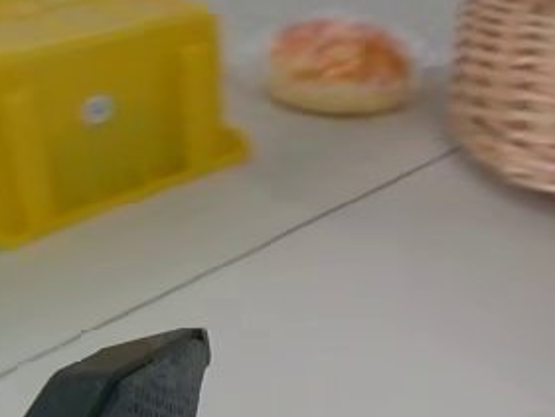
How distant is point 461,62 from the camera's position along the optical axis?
40.5 cm

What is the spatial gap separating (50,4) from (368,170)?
0.17 meters

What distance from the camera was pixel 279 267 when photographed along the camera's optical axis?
0.33 meters

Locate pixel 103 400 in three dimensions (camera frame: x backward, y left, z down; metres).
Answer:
(-0.075, 0.016, 0.018)

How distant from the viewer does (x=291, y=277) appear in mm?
325

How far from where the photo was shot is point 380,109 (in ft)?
1.55

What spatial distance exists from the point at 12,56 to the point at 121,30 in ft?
0.16

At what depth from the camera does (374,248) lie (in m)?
0.34

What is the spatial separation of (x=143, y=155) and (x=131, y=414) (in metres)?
0.32

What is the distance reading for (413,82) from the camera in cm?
48.6

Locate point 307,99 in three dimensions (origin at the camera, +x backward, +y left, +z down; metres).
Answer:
(-0.465, -0.018, -0.062)

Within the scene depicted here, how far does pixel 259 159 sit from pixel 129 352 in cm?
33.8

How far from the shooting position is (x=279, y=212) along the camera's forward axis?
14.72 inches

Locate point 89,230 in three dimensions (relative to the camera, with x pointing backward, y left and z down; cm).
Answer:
(-36.2, 8.2, 1.1)

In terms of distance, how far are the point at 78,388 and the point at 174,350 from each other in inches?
0.73

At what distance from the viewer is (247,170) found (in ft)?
1.35

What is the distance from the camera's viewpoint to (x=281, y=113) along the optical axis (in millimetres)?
476
